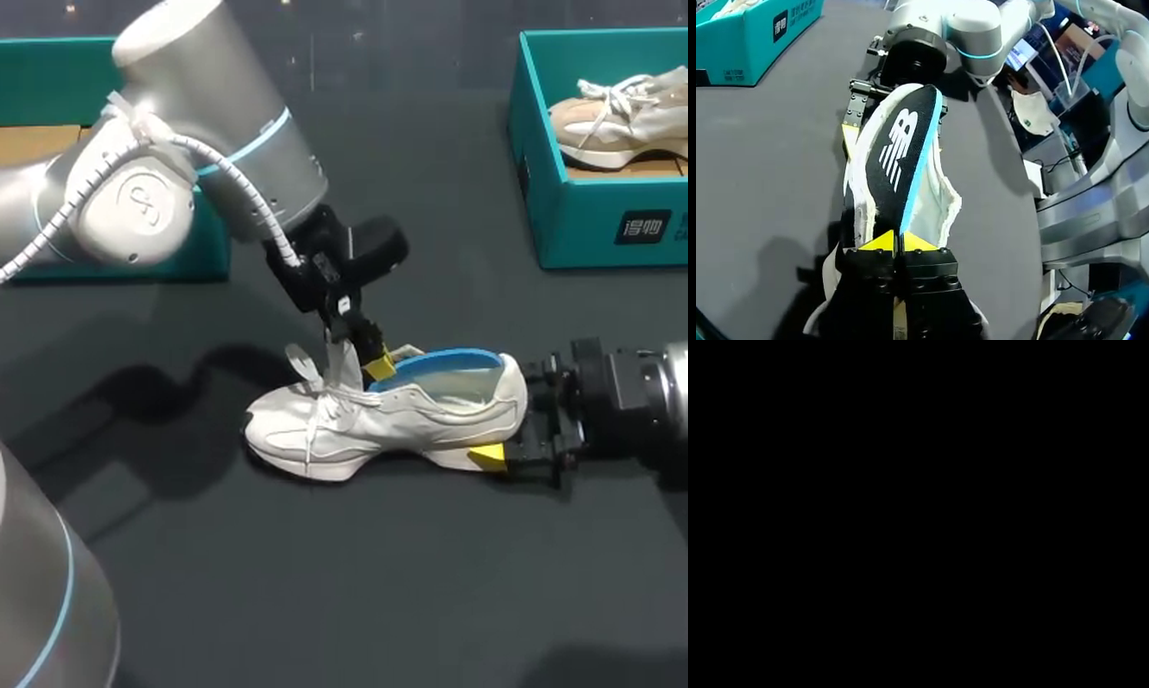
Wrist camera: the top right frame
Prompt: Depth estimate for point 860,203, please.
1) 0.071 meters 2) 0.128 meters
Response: 2) 0.128 meters

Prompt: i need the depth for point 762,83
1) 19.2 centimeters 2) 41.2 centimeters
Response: 1) 19.2 centimeters

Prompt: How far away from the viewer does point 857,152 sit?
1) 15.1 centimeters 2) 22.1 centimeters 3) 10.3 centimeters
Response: 1) 15.1 centimeters

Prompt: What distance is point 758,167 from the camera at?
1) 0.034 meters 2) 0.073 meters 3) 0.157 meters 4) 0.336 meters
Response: 3) 0.157 meters

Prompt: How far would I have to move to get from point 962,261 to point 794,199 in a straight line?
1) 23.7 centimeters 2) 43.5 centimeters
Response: 1) 23.7 centimeters

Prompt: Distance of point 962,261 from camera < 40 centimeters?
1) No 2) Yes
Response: 2) Yes

